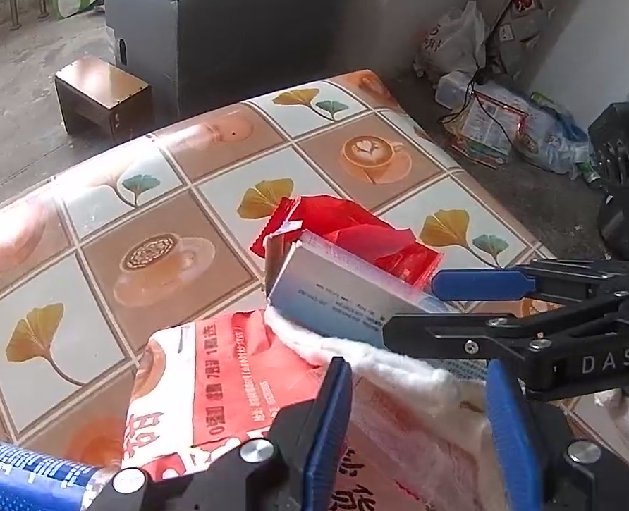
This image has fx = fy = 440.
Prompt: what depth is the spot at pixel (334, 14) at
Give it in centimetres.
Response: 118.8

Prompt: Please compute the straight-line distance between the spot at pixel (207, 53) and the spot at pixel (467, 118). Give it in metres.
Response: 0.769

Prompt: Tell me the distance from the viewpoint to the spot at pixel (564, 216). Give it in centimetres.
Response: 108.2

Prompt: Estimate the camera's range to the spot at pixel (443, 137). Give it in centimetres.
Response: 120.8

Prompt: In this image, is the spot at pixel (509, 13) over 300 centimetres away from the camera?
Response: No

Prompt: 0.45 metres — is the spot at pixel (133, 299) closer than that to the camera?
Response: Yes

